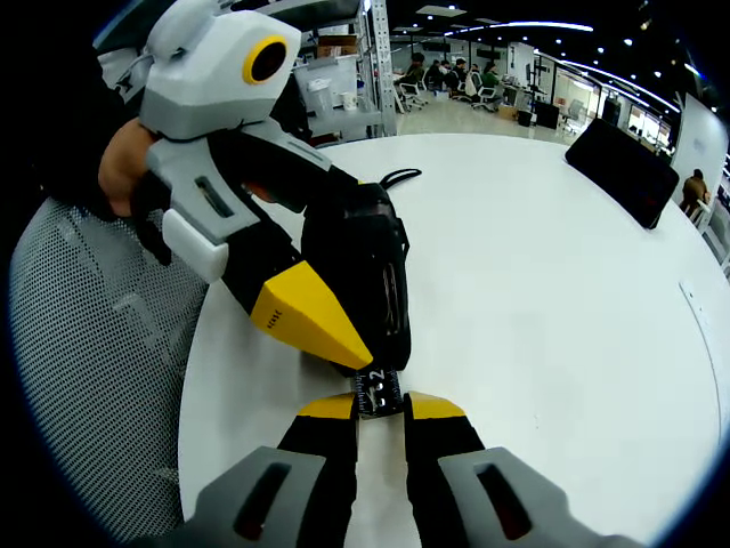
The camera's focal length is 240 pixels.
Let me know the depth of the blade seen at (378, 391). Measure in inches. 4.4 inches
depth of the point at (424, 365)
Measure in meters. 0.136 meters
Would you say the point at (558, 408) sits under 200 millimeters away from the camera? yes
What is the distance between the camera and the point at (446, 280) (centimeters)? 17.6 centimeters
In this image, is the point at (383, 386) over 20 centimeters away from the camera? no
